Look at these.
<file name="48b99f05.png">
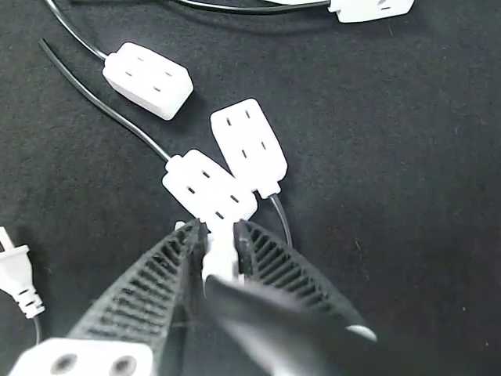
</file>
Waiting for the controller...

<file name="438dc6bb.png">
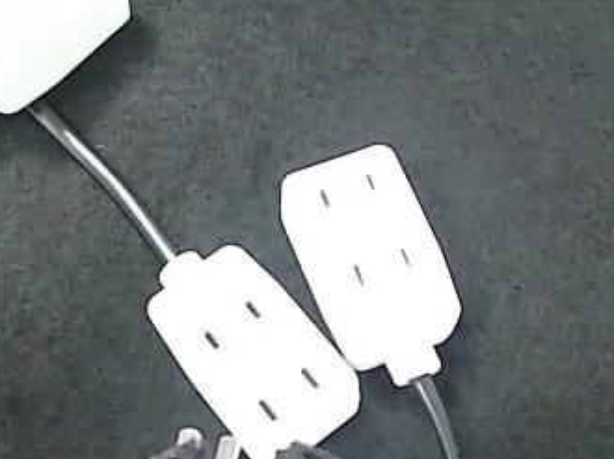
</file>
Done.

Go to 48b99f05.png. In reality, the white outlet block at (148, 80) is 3 centimeters wide.
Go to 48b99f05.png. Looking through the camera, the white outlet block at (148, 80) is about 21 centimeters away.
